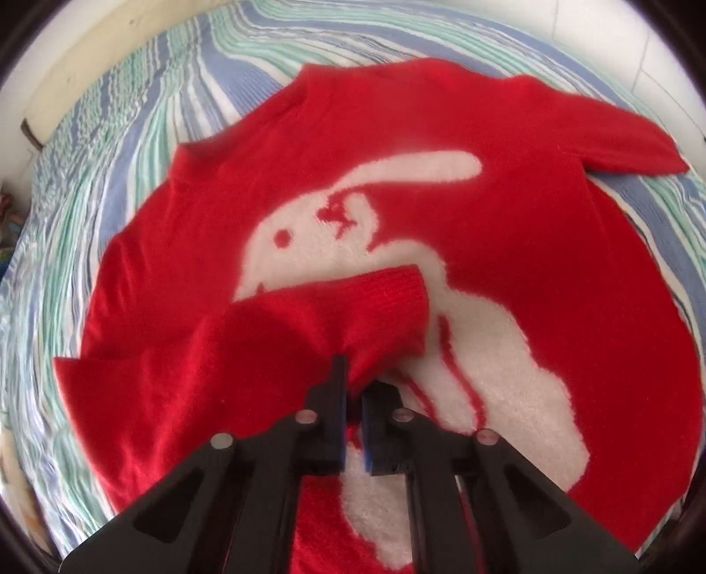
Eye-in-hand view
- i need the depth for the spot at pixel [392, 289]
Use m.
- 0.111 m, roughly.
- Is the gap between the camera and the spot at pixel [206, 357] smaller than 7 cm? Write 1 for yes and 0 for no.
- 0
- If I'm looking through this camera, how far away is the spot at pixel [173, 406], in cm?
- Looks like 11.0 cm.
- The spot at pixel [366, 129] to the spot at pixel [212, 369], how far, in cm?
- roughly 16.4 cm
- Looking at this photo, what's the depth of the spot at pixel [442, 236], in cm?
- Looks like 12.1 cm.
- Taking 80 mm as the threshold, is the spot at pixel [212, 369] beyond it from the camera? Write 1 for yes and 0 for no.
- 1
